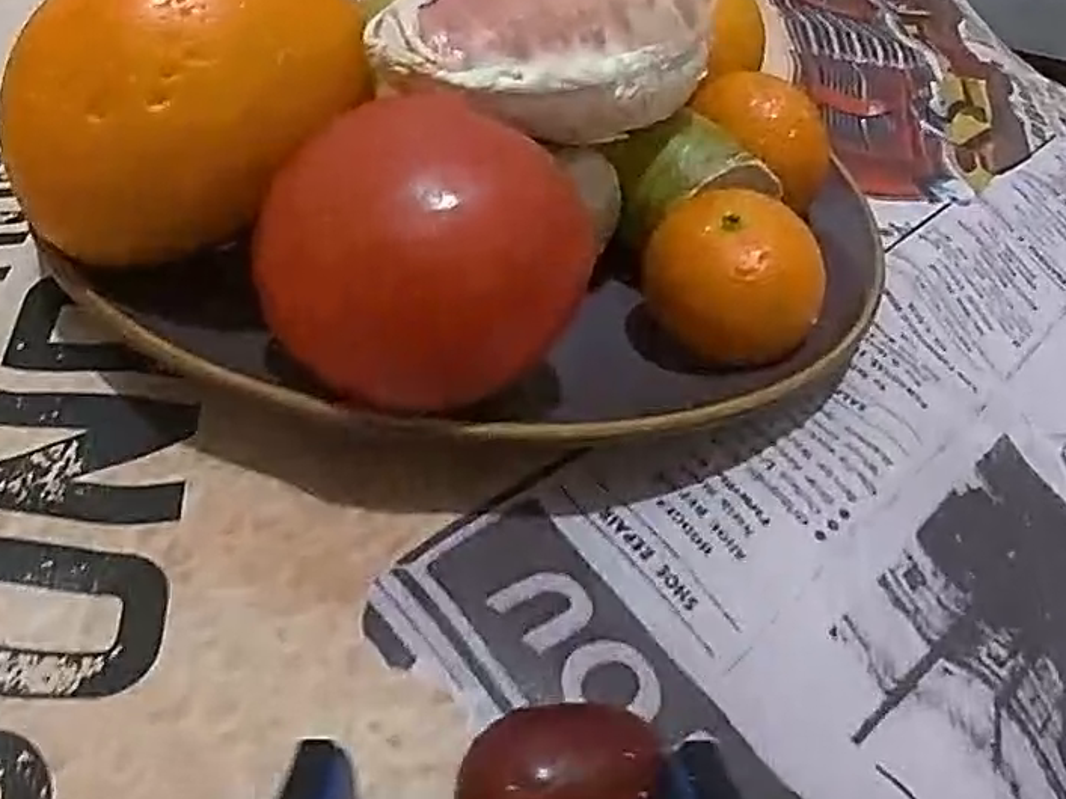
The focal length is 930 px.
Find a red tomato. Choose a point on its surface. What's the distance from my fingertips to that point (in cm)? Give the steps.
Where the fingertips would meet: pixel (511, 774), depth ~ 13.1 cm
Red tomato: pixel (421, 247), depth ~ 11.8 cm
Ahead = object depth - fingertip depth = 11.8 - 13.1 = -1.3 cm
Right of the fingertips ~ -1.2 cm
Down from the fingertips ~ -7.2 cm
Straight-line distance = sqrt(ahead**2 + right**2 + down**2) = sqrt((-1.3)**2 + (-1.2)**2 + (-7.2)**2) = 7.4 cm
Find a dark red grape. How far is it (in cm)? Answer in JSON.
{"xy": [557, 781], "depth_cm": 11.7}
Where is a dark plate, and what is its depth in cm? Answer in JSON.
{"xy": [851, 300], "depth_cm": 18.0}
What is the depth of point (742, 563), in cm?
15.7
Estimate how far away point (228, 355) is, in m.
0.138
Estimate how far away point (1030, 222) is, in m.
0.246
